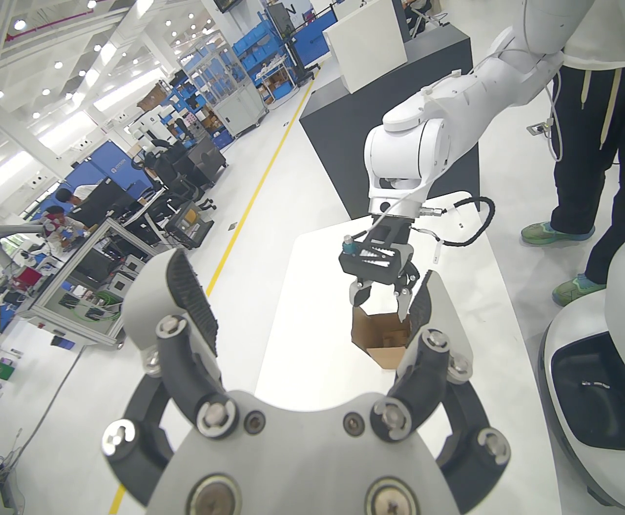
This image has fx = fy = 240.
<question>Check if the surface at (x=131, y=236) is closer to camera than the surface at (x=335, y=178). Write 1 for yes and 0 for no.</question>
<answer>0</answer>
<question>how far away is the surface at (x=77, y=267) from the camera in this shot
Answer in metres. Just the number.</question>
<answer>2.73</answer>
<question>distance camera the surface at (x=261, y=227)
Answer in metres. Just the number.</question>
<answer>2.52</answer>
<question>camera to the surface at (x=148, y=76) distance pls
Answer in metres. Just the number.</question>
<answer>6.61</answer>
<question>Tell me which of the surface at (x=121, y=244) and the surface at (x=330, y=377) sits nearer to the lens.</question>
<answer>surface at (x=330, y=377)</answer>
